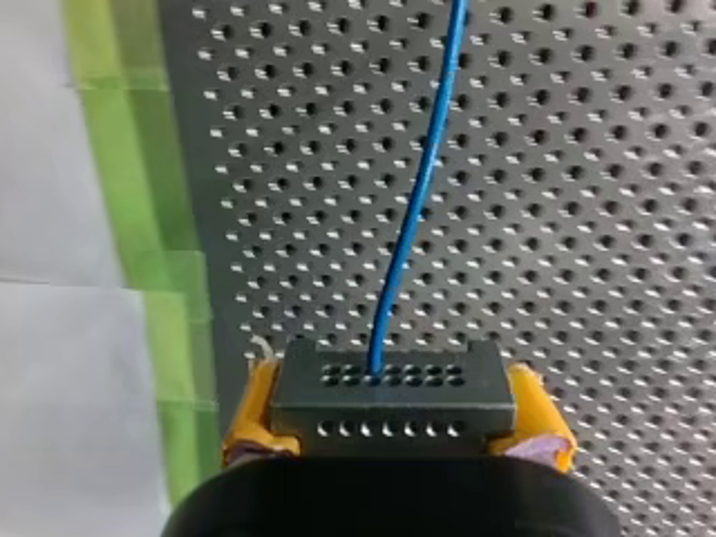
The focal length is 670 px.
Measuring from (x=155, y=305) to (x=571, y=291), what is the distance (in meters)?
0.251

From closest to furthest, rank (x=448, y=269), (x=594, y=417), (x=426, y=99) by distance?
1. (x=426, y=99)
2. (x=448, y=269)
3. (x=594, y=417)

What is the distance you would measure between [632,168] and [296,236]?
0.187m

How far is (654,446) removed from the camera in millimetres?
423

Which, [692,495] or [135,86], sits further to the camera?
[692,495]

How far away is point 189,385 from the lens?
44.3cm

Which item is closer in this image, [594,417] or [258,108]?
[258,108]

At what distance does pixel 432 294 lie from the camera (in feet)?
1.295

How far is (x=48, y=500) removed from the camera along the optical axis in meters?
0.516

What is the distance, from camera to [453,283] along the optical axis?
39.0 cm

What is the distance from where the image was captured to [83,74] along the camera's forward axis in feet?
1.211

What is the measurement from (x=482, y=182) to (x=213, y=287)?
0.172 metres

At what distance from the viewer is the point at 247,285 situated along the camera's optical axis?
0.407 m

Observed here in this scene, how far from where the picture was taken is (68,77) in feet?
1.216

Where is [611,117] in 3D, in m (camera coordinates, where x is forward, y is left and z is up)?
(0.342, -0.129, 0.077)

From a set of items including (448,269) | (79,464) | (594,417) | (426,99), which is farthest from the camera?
(79,464)

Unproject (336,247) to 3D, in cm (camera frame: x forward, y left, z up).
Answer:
(39.0, 1.2, 1.2)

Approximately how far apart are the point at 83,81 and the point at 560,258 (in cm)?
27.7

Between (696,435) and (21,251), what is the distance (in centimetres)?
43.2

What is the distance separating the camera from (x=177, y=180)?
386 mm

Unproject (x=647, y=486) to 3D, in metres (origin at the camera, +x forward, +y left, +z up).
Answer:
(0.431, -0.189, -0.142)

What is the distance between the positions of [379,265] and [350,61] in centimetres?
11.4

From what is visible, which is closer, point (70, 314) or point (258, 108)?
point (258, 108)
